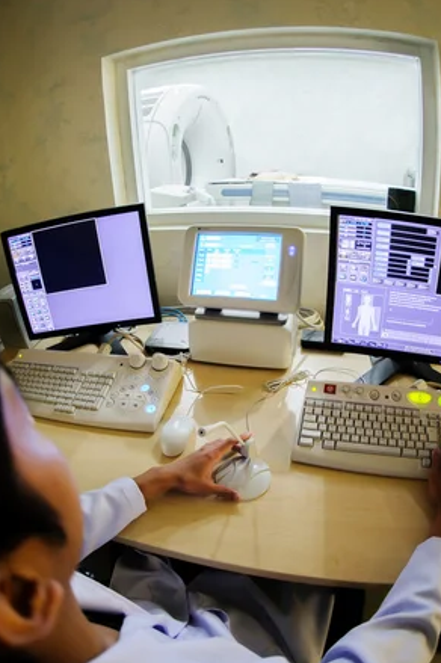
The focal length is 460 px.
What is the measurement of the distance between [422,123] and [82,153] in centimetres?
121

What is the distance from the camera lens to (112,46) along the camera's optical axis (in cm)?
169

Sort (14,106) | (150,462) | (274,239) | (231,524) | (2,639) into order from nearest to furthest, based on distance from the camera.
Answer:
(2,639) < (231,524) < (150,462) < (274,239) < (14,106)

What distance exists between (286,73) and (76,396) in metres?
2.89

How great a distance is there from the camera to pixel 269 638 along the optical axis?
0.87 m

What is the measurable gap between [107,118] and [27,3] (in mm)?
435

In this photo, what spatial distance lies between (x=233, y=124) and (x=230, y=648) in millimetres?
3567

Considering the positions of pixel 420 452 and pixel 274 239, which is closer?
pixel 420 452

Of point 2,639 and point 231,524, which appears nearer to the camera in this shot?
point 2,639

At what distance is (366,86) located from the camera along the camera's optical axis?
3216mm

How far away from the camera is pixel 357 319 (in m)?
1.26

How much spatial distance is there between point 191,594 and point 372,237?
943 millimetres

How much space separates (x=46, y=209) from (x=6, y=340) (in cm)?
62

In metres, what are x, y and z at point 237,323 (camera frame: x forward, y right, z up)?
(1.38, 0.05, 0.02)

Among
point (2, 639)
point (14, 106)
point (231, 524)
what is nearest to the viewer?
point (2, 639)

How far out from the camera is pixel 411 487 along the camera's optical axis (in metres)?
0.99

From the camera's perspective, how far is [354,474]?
3.37ft

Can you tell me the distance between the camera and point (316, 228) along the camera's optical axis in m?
1.73

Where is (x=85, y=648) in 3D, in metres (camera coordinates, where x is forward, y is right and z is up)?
(0.52, -0.16, -0.38)

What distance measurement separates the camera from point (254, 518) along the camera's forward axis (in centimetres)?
93

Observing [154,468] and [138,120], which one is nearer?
[154,468]

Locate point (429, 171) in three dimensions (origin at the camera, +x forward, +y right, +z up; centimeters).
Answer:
(158, 70, 53)

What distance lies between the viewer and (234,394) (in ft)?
4.34
